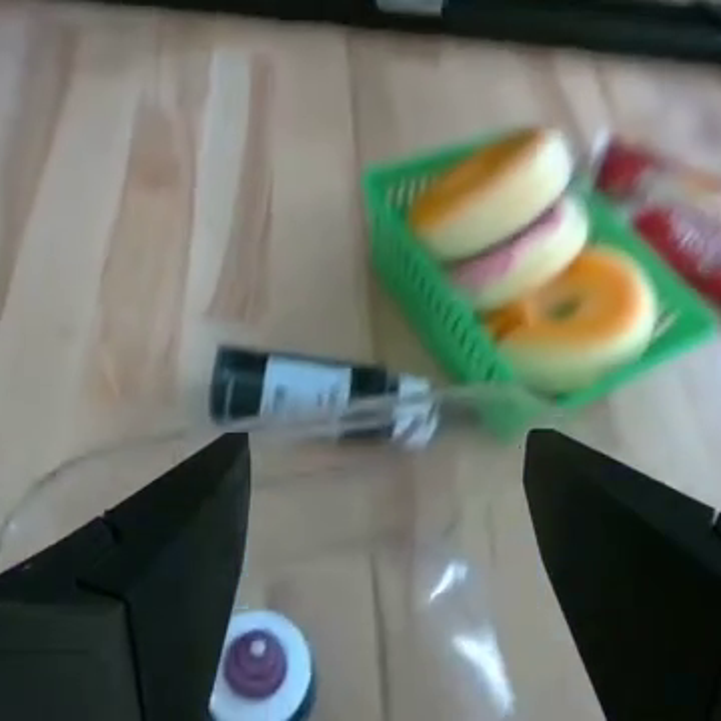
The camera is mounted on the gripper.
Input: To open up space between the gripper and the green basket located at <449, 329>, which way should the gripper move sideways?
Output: left
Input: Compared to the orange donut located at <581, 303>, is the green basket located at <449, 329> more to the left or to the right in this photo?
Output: left
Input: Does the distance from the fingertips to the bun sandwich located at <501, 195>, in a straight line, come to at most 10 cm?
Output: no
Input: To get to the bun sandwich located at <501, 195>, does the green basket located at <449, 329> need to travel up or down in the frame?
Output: up
